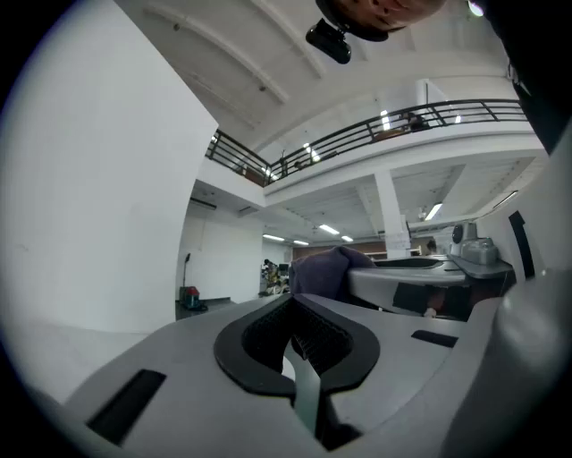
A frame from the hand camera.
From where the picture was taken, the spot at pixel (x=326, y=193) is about 7.6 feet away.
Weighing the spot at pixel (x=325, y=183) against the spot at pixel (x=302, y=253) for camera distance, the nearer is the spot at pixel (x=325, y=183).
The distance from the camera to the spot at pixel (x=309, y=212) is 12.2 feet.
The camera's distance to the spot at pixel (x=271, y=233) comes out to 17.9 feet.
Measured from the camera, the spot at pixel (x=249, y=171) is 9.8 feet away.
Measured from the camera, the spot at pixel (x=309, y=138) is 12.1 feet away.
